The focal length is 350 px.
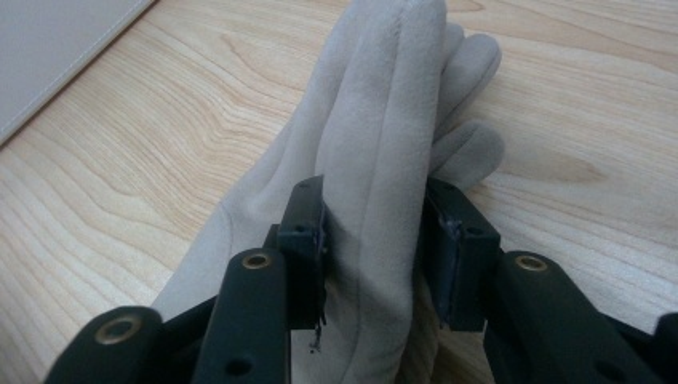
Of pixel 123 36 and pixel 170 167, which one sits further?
pixel 123 36

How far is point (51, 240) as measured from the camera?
0.514 feet

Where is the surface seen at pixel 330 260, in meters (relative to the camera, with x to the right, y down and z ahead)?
(-0.002, 0.016, 0.084)

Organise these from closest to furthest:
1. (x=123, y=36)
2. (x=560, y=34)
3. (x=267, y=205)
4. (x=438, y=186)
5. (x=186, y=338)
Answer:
1. (x=186, y=338)
2. (x=438, y=186)
3. (x=267, y=205)
4. (x=560, y=34)
5. (x=123, y=36)

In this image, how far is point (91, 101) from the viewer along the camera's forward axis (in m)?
0.197

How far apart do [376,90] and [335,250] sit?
0.039m

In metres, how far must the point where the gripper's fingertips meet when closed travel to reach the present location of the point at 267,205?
0.032

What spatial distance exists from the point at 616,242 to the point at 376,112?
83 millimetres

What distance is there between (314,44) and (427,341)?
0.145 meters

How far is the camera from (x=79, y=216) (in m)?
0.159

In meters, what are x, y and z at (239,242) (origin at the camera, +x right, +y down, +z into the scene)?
(-0.032, 0.016, 0.113)

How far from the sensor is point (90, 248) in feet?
0.490

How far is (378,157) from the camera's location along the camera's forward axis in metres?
0.080

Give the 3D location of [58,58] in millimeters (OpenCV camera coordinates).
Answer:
(-162, -77, 199)

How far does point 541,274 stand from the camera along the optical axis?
64 mm

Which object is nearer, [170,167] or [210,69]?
[170,167]

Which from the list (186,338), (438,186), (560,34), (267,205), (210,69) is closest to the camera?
(186,338)

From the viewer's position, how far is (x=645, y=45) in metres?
0.129

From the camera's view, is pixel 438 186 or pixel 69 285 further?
pixel 69 285

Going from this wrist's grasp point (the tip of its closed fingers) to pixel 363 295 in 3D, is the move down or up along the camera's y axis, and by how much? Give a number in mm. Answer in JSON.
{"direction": "down", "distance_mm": 17}

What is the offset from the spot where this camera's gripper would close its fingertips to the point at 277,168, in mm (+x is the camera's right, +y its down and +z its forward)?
(-31, -15, 14)

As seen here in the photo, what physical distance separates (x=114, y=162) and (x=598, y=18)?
0.736 feet

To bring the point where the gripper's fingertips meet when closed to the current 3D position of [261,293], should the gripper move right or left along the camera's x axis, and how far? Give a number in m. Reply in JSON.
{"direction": "left", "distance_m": 0.022}

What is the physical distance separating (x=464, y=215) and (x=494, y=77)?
0.087 metres

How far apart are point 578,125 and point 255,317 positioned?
12.5cm

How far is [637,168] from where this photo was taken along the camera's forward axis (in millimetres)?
110

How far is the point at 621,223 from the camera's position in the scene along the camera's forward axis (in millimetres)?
104
